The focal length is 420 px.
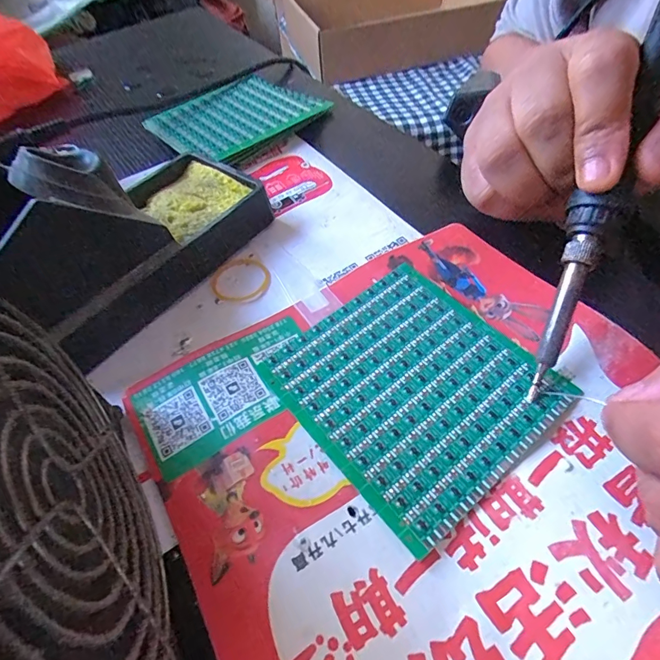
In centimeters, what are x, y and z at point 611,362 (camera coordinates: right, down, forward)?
(11.8, 1.3, 17.8)

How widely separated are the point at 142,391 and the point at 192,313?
2.00 inches

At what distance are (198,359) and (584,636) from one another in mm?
171

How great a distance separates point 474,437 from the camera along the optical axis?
165mm

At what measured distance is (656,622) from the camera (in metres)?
0.12

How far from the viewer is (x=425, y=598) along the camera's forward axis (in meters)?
0.14

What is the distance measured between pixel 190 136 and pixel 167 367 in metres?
0.19

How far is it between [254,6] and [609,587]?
176.7cm

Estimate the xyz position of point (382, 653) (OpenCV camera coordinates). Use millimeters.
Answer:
(16, 98, 128)

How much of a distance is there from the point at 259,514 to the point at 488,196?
6.79 inches

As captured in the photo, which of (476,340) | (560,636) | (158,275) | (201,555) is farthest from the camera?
(158,275)

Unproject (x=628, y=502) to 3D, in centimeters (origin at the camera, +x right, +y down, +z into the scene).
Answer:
(10.4, 6.0, 14.8)

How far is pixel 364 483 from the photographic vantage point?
15.8 cm

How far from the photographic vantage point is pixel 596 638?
124 millimetres

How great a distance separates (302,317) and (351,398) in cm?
5.3

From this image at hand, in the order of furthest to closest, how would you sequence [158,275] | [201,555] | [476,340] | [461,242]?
[461,242] > [158,275] > [476,340] > [201,555]

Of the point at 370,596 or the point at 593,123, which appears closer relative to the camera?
the point at 370,596

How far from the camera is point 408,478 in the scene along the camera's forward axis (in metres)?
0.16

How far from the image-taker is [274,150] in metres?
0.31

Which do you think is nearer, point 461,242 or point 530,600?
point 530,600

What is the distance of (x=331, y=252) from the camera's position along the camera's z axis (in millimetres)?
242

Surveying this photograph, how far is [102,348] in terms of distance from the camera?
20.6 centimetres
